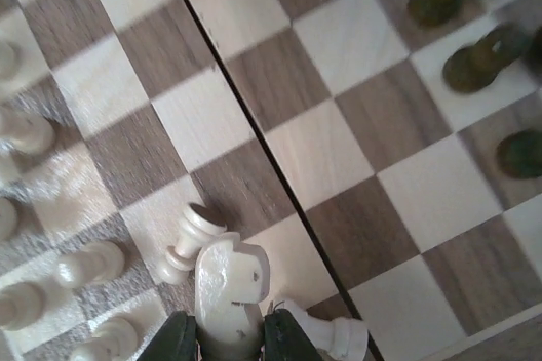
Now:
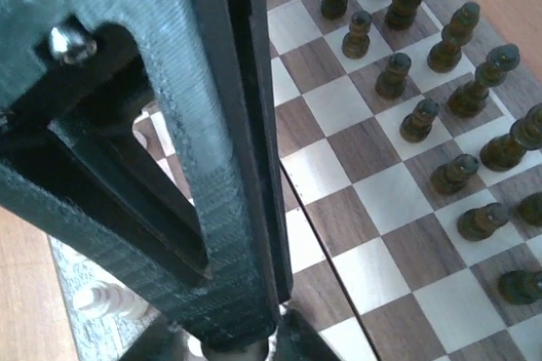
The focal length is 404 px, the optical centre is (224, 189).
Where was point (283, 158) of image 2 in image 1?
out of view
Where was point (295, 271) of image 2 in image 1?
[212, 157]
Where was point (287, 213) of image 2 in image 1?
[199, 74]
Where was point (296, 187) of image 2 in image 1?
[209, 32]
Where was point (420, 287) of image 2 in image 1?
[387, 166]
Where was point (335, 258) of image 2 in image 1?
[268, 135]
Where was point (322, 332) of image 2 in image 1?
[253, 238]
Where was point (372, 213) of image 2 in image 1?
[320, 65]
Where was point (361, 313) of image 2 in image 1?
[306, 208]
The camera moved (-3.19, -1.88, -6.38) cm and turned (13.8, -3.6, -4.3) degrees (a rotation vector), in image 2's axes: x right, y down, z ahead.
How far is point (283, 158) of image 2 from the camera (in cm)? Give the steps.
In image 1: out of view, so can't triangulate
Depth ≈ 22.6 cm
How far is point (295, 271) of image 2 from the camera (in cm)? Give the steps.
In image 1: (212, 157)
Lens distortion: small
Without the rotation = (212, 157) rotated by (-13.8, 3.6, 4.3) degrees = (236, 255)
Disparity in x = 236 − 295 = -59 px
Pixels from centre = 236 − 224 = 12 px
Depth = (focal length × move right − pixels from centre × move ahead) / disparity = (404 × (-3.19) − 12 × (-6.38)) / (-59) = (-1288.76 − (-76.56)) / (-59) = -1212.2 / (-59) = 20.5 cm
